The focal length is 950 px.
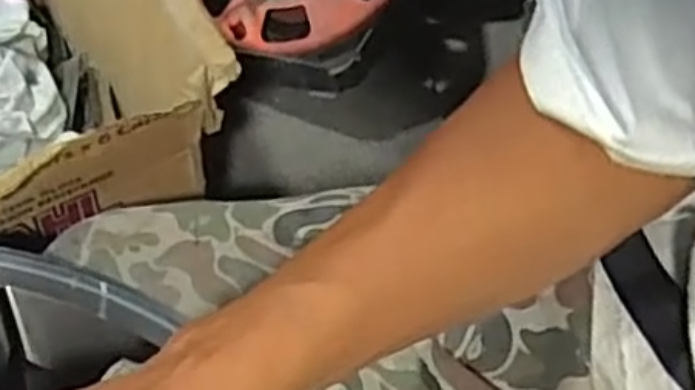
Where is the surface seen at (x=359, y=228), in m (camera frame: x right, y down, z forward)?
(0.004, 0.013, 0.372)

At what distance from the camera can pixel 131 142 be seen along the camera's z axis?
0.56 m

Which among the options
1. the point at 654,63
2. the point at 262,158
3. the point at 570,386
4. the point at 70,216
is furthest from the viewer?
the point at 262,158

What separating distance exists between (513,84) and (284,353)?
146 mm

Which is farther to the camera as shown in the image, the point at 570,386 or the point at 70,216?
the point at 70,216

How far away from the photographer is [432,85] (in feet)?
2.94

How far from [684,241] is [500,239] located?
0.402ft

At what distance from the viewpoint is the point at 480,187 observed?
375 millimetres

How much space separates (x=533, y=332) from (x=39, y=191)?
0.29 meters

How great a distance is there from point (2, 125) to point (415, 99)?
1.258ft

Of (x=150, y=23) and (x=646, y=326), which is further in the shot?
(x=150, y=23)

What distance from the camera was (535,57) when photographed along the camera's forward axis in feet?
1.27

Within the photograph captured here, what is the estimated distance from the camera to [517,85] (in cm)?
39.6

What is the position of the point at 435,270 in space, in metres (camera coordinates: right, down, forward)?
(0.031, 0.028, 0.367)

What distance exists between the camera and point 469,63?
0.93 metres

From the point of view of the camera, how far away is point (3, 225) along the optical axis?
55.7 cm

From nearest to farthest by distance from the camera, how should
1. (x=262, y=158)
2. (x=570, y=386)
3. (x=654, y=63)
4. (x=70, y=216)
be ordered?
(x=654, y=63) < (x=570, y=386) < (x=70, y=216) < (x=262, y=158)

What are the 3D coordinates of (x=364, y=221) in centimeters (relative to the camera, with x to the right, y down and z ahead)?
(0.6, 1.0, 37.5)

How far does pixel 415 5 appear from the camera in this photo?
93.0 centimetres

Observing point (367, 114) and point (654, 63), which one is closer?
point (654, 63)

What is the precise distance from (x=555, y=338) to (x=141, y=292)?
203 mm

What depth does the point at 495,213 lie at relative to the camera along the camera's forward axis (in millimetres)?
374

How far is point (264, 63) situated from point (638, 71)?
1.680 ft
